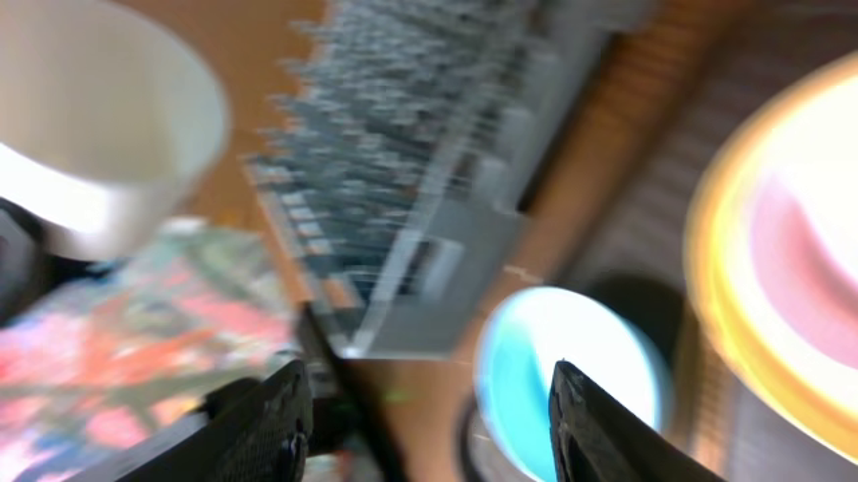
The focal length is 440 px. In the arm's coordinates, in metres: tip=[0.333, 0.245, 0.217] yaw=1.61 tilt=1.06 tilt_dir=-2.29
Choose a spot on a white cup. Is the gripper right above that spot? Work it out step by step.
White cup: pixel (109, 185)
Where the gripper would land: (745, 363)
Error right in the picture ≈ -0.179 m
Error up in the picture ≈ 0.084 m
Picture right, in the arm's axes = (cos(yaw), sin(yaw)) = (cos(1.61), sin(1.61)) = (-0.039, 0.999)
Picture up, in the arm's axes = (-sin(yaw), cos(yaw)) = (-0.999, -0.039)
Move = error right × picture right + error up × picture up = -0.179 × (-0.039, 0.999) + 0.084 × (-0.999, -0.039) = (-0.077, -0.182) m
Target = tip + move = (0.333, 0.245) + (-0.077, -0.182) = (0.256, 0.063) m
Length of the move = √((-0.077)² + (-0.182)²) = 0.198 m
Lined up (within 0.02 m)? 0.198 ≥ 0.02, so no
